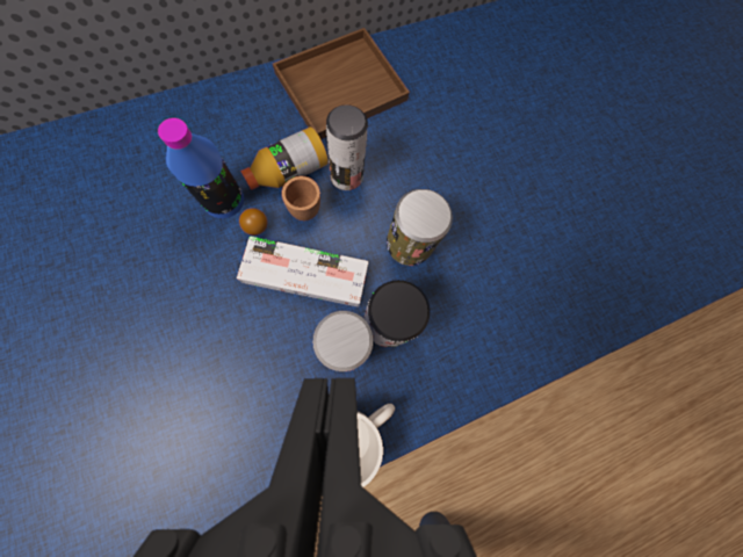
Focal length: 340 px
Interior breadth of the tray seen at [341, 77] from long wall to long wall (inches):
5.8
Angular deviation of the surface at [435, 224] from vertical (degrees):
90
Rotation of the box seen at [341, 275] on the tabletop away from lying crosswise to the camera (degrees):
11
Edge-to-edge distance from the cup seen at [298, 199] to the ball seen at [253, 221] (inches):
1.3
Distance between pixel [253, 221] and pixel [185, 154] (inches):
4.8
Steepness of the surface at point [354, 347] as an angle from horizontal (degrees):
0
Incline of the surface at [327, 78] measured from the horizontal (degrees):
0
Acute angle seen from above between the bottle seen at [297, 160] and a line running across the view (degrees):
31
